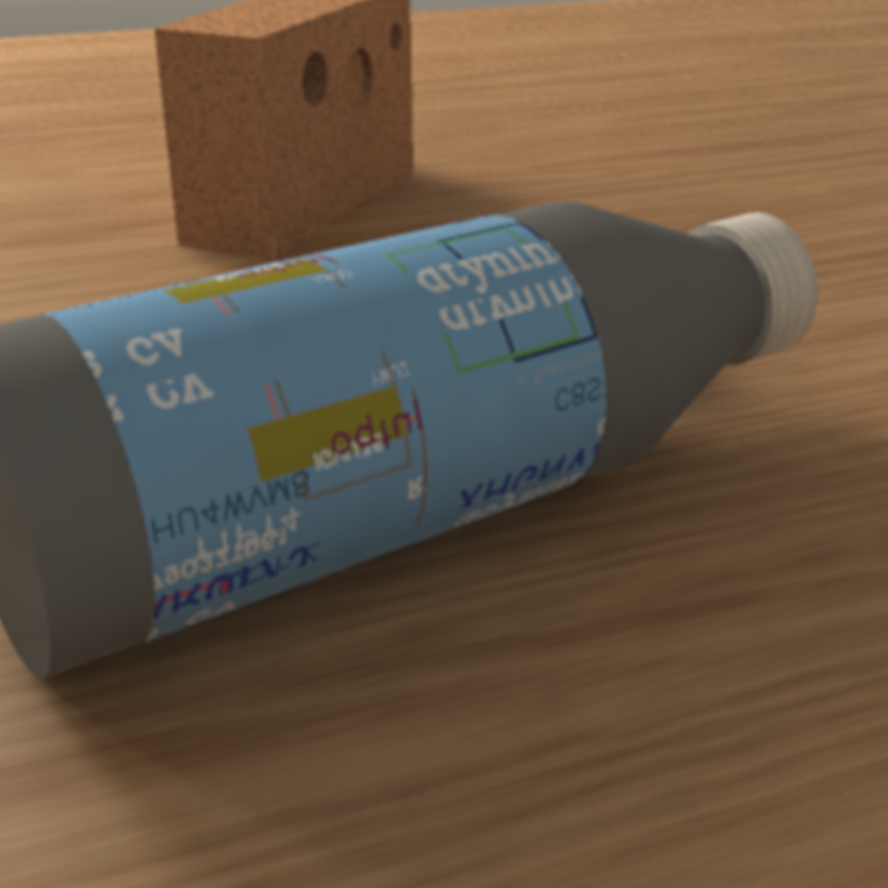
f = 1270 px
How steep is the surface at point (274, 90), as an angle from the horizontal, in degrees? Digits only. 90
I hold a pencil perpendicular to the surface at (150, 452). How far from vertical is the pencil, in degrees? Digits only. 57
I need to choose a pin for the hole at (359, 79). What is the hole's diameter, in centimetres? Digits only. 2
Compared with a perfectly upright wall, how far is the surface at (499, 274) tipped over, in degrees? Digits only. 62
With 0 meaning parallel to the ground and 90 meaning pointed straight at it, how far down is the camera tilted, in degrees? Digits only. 29
